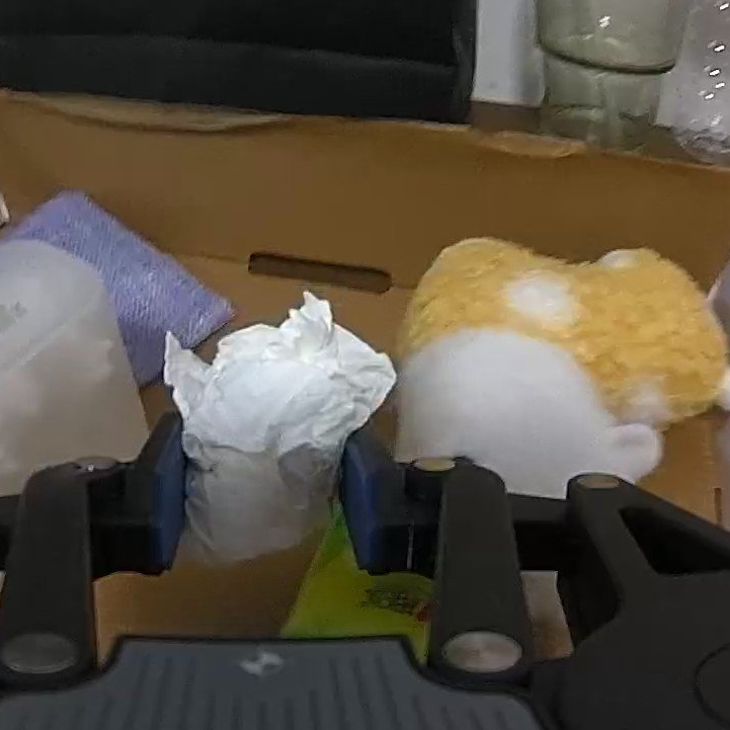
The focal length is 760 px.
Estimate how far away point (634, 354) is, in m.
0.189
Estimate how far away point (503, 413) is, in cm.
16.5
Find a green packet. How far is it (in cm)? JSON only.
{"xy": [338, 603], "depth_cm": 16.9}
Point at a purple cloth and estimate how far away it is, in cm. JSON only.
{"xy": [158, 298], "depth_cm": 28.6}
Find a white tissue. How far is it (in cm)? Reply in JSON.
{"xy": [270, 416], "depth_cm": 12.7}
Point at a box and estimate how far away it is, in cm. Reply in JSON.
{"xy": [270, 206], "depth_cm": 29.6}
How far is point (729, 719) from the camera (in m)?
0.041
